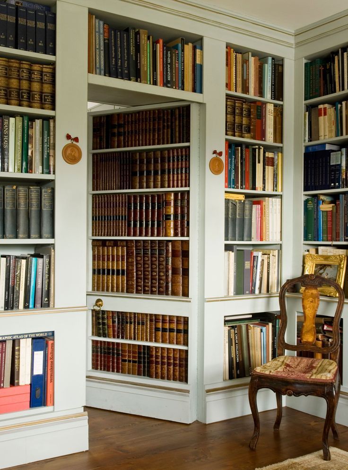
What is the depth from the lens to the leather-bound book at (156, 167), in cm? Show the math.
Opposite edges: (157, 151), (157, 188)
Actual span across the line of sight ≈ 26.9 cm
Span in the image = 188 - 151 = 37 px
Focal length ≈ 480 px
Distance = focal length · actual span / span in the image = 480 · 26.9 / 37 = 349.0 cm
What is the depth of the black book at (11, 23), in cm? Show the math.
Opposite edges: (11, 4), (11, 47)
Actual span across the line of sight ≈ 24.7 cm
Span in the image = 47 - 4 = 43 px
Distance = focal length · actual span / span in the image = 480 · 24.7 / 43 = 275.7 cm
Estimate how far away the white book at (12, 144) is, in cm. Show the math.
Opposite edges: (12, 117), (11, 172)
Actual span across the line of sight ≈ 31.6 cm
Span in the image = √((12 - 11)² + (172 - 117)²) = 55 px
Distance = focal length · actual span / span in the image = 480 · 31.6 / 55 = 275.8 cm
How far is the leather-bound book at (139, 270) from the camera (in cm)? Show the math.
Opposite edges: (139, 241), (139, 293)
Actual span across the line of sight ≈ 38.7 cm
Span in the image = 293 - 241 = 52 px
Distance = focal length · actual span / span in the image = 480 · 38.7 / 52 = 357.2 cm
